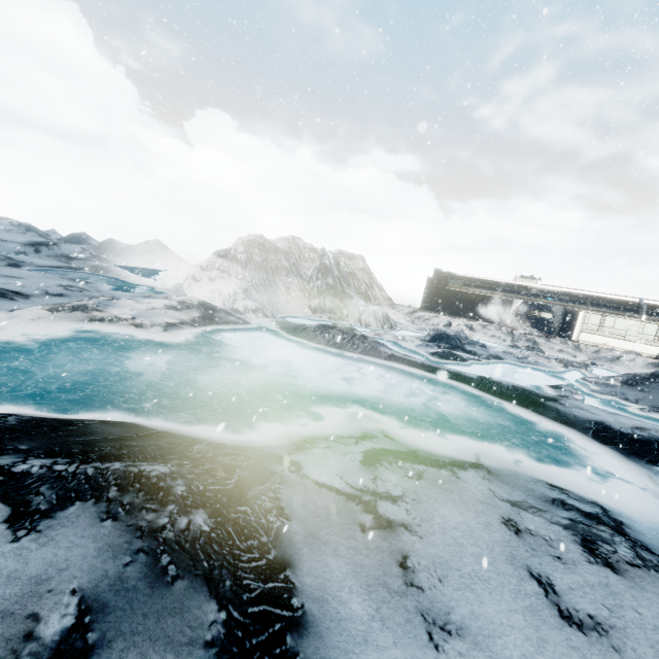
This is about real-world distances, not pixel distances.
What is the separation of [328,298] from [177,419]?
63.3 ft

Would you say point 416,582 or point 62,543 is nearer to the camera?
point 62,543

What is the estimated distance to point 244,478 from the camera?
4246 millimetres

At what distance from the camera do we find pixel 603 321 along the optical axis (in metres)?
28.0

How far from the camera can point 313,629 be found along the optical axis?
2.88 m

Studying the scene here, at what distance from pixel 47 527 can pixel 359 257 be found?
32.9m

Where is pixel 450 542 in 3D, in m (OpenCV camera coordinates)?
(1.50, 2.64, 4.09)

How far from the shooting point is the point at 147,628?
91.9 inches

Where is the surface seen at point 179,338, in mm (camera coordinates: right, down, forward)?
(-5446, 318, 11977)

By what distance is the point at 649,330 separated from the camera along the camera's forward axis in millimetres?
26469

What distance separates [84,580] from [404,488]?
12.6 feet

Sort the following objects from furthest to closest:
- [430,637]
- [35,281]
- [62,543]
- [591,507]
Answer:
[35,281] → [591,507] → [430,637] → [62,543]

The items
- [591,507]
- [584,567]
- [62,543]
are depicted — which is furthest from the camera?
[591,507]

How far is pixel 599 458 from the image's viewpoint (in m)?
8.12

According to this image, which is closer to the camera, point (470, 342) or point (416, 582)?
point (416, 582)

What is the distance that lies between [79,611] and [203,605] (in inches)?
32.8

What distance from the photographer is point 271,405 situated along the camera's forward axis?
26.7 feet

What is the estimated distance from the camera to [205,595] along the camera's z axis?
265 cm

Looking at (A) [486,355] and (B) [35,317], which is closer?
(B) [35,317]

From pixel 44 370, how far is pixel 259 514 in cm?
762

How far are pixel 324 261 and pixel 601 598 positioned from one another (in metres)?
25.9

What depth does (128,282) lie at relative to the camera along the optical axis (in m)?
24.3

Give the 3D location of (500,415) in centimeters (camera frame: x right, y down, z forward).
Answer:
(537, 269, 1031)
